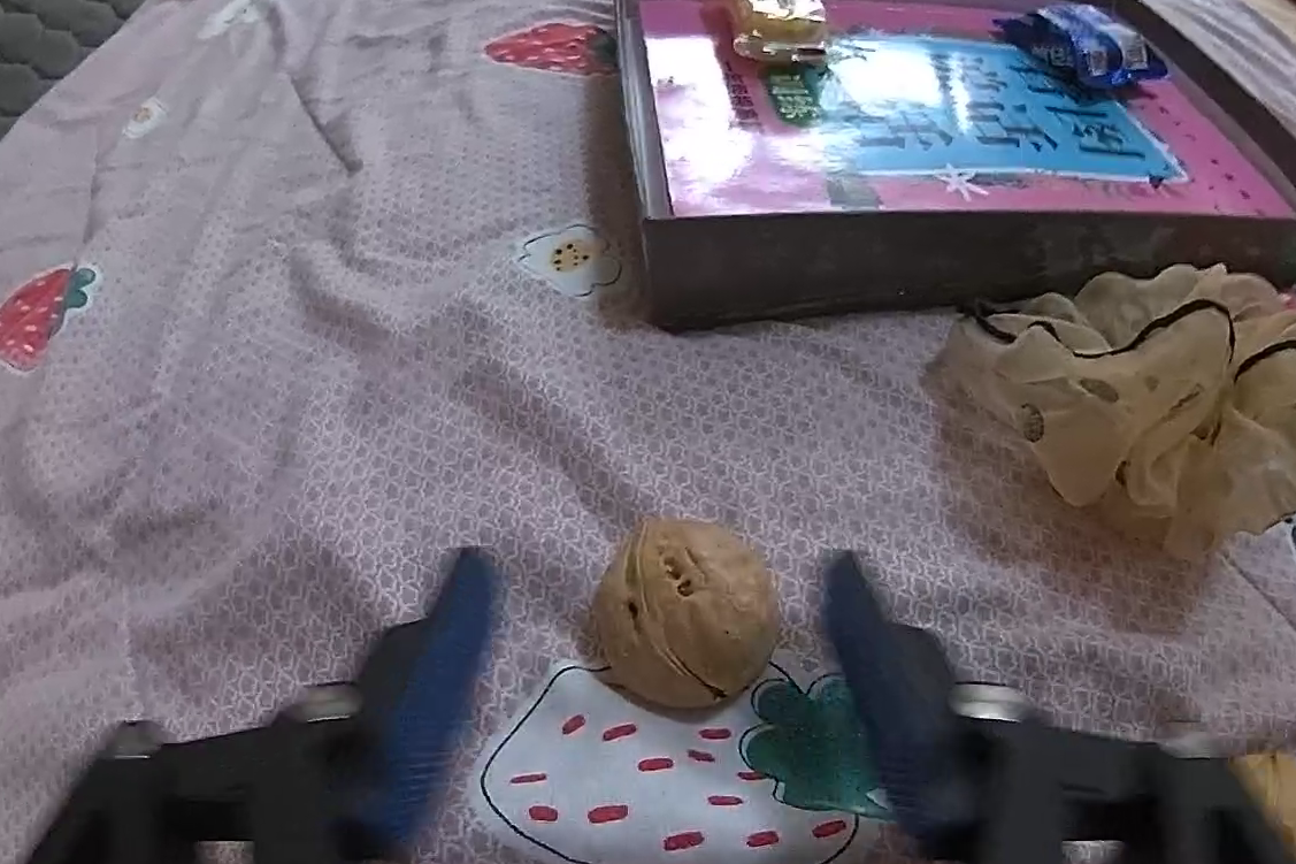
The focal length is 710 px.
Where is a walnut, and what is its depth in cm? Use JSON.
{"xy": [685, 605], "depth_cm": 11.6}
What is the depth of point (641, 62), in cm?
27.7
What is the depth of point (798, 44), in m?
0.264
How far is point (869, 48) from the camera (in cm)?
29.4
